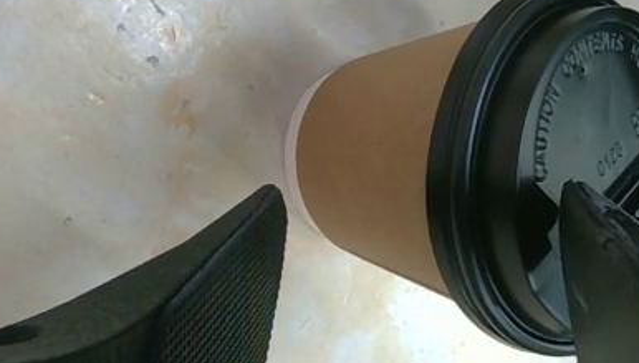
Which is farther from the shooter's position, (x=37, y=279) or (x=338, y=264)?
(x=338, y=264)

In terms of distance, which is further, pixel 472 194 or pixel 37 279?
pixel 37 279

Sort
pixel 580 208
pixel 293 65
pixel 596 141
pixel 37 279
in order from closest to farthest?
pixel 580 208, pixel 596 141, pixel 37 279, pixel 293 65

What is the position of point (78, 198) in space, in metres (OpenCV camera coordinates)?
(-0.062, 0.004, 0.198)

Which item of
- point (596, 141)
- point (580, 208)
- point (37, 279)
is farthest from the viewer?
point (37, 279)

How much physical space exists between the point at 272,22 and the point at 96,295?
143 millimetres

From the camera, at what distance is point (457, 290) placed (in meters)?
0.147

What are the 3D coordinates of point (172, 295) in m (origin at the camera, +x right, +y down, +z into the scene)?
(-0.017, 0.014, 0.092)

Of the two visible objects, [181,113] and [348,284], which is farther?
[348,284]

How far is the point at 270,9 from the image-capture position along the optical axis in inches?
8.77

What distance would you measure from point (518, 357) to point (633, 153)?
0.506 ft

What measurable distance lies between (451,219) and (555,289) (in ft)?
0.089

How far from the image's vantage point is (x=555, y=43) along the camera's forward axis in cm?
14.5

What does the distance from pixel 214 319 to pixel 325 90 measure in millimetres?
121

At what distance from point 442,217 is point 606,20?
0.196ft

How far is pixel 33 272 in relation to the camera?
195mm

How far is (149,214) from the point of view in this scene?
209 mm

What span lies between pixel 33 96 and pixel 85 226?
3.6cm

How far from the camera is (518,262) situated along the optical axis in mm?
139

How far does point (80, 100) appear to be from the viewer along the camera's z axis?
19.6 centimetres

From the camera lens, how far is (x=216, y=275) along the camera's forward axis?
0.335 ft

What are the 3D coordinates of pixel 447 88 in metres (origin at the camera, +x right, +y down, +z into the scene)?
(0.027, -0.020, 0.148)

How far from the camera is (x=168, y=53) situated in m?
0.207
